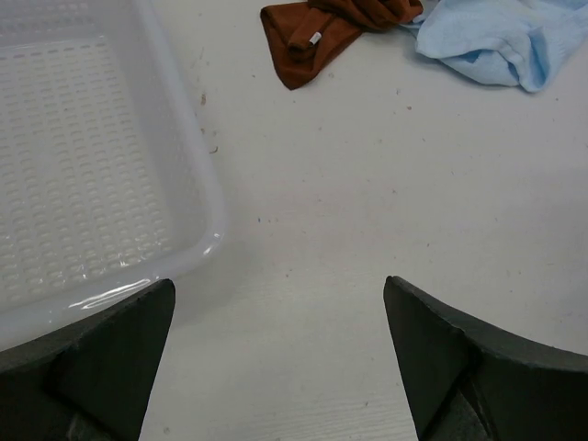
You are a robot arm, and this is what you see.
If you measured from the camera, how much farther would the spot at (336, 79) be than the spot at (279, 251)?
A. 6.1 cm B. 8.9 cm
B
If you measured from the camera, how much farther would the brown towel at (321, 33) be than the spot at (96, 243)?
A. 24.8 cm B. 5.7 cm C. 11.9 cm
C
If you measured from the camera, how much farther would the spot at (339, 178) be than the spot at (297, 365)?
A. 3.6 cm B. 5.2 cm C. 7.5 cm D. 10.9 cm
C
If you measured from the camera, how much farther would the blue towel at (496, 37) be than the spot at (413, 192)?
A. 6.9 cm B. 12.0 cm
A
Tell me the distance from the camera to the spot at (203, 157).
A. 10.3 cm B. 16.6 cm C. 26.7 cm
C
